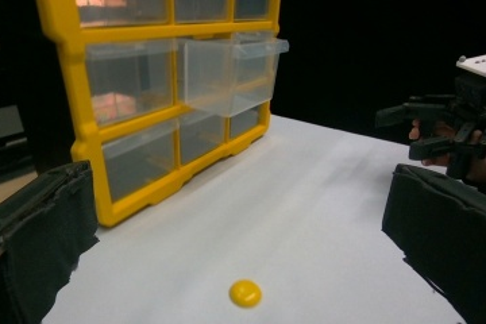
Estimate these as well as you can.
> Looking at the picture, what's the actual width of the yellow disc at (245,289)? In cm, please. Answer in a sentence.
The width across the yellow disc at (245,289) works out to 2.9cm.
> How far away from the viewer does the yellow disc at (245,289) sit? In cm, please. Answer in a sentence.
The distance from the camera to the yellow disc at (245,289) is 26.9cm.
